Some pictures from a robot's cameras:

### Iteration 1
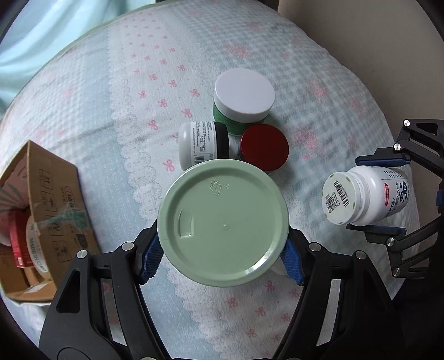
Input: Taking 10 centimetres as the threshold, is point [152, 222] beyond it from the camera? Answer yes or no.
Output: yes
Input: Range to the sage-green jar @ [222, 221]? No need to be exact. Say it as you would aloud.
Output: eight centimetres
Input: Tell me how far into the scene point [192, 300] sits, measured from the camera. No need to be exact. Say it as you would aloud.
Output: fifteen centimetres
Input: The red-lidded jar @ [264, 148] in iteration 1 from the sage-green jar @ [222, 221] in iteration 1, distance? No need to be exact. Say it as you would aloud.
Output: eleven centimetres

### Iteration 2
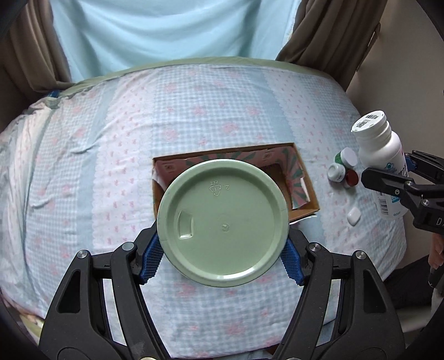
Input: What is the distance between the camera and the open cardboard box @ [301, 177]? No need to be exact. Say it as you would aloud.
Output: thirty-six centimetres
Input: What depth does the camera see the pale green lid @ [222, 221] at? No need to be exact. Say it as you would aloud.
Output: eight centimetres
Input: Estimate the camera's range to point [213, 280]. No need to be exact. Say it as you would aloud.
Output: seven centimetres

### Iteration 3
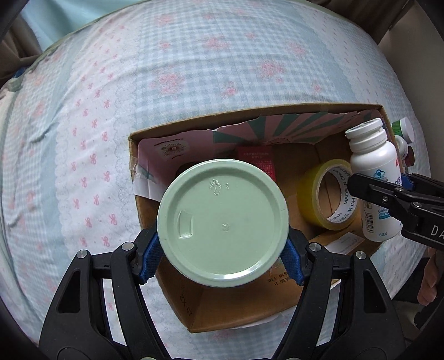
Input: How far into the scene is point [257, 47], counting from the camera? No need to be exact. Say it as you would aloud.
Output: twenty-six centimetres
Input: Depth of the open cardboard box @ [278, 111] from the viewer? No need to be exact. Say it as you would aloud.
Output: thirteen centimetres
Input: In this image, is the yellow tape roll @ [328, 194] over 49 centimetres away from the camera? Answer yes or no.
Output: no
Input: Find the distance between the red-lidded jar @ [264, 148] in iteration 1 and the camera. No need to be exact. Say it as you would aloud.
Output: seventeen centimetres
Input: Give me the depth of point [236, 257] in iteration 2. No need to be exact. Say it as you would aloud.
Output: eight centimetres
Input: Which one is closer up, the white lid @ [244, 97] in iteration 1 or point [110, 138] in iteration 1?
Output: the white lid @ [244, 97] in iteration 1
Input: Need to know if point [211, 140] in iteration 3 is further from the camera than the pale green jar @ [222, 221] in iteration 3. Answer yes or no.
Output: yes
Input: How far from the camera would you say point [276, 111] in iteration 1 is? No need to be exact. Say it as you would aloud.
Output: twenty-three centimetres
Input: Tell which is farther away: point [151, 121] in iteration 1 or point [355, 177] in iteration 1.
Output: point [151, 121] in iteration 1
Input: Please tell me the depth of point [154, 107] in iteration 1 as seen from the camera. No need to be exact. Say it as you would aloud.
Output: twenty-one centimetres
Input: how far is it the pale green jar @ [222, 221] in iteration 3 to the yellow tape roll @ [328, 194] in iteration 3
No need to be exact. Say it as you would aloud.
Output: twenty-one centimetres
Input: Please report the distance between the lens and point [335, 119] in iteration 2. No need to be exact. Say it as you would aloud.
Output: fifty-seven centimetres
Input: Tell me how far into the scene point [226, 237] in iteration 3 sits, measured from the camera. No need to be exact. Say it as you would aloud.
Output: eight centimetres
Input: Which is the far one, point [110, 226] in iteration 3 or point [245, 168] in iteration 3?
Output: point [110, 226] in iteration 3
